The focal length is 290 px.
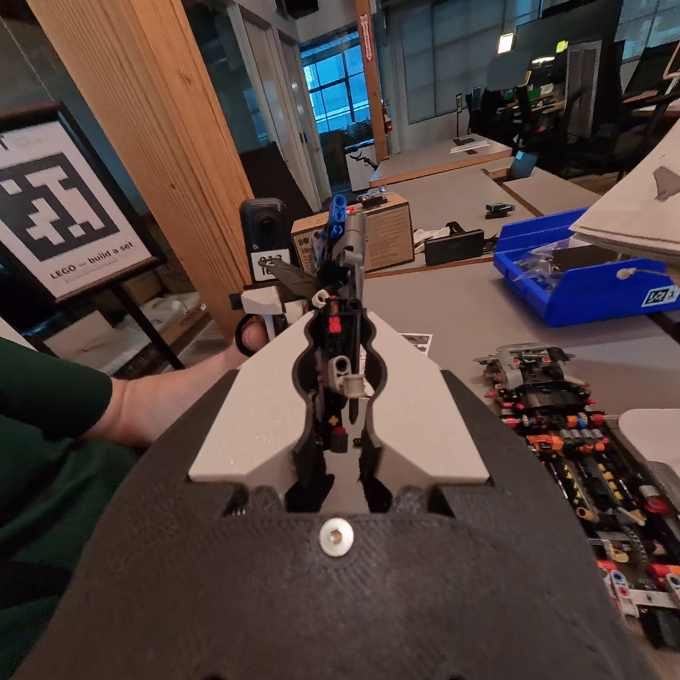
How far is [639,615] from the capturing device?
0.604 ft

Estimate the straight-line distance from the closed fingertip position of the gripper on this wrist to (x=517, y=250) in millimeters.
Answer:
557

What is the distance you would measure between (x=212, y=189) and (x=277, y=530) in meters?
0.689

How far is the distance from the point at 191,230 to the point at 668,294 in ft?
2.783

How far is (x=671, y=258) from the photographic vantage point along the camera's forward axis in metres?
0.220

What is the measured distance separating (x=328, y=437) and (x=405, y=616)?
88 millimetres

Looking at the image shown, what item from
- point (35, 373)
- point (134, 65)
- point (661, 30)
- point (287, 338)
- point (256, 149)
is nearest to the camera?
point (287, 338)

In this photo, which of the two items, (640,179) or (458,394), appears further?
(640,179)

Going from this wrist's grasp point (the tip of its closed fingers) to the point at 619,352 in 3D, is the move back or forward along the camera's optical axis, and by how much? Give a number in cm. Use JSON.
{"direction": "forward", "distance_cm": 22.5}

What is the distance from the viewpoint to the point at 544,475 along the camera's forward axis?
0.064 m

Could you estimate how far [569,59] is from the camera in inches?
45.79

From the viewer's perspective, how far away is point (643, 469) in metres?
0.233

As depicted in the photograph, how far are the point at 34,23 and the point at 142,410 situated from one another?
2.595 m

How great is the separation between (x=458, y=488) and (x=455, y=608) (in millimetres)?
22

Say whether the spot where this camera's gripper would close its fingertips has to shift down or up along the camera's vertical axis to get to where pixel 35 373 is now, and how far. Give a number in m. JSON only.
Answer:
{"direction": "down", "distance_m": 0.051}

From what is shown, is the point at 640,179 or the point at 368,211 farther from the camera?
the point at 368,211

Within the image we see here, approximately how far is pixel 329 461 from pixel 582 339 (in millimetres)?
397

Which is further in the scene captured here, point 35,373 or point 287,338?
point 35,373

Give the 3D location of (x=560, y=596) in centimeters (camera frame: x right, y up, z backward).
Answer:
(3.5, -4.1, -4.5)

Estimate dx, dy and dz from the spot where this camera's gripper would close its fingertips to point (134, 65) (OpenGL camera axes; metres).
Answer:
(-0.345, 0.444, -0.325)

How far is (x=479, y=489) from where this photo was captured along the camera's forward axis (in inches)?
2.40

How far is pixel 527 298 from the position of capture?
465mm

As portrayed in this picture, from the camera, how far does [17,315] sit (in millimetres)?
1958

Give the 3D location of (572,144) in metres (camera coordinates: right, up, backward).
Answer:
(1.759, 1.478, -2.155)

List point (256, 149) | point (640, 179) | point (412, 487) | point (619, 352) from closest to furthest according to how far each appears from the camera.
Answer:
1. point (412, 487)
2. point (640, 179)
3. point (619, 352)
4. point (256, 149)

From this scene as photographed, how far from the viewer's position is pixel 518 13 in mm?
4695

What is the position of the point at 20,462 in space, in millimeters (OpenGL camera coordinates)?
(-298, -114, -266)
